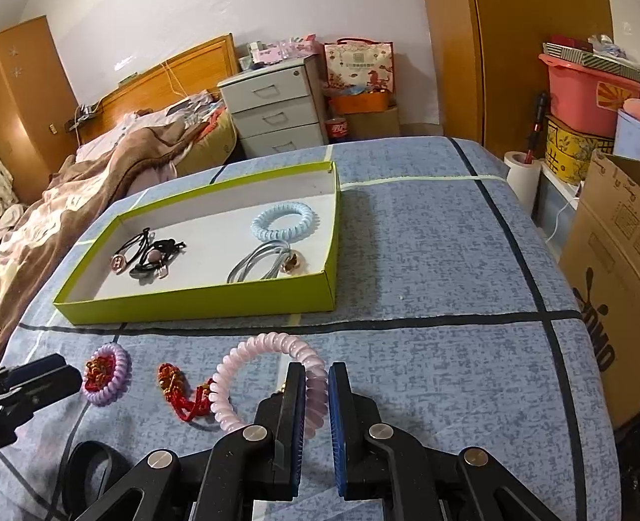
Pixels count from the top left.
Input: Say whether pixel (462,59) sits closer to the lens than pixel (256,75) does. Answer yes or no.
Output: yes
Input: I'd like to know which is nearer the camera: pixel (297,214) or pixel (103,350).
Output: pixel (103,350)
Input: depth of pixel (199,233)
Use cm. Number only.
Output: 28.7
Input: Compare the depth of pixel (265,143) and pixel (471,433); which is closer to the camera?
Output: pixel (471,433)
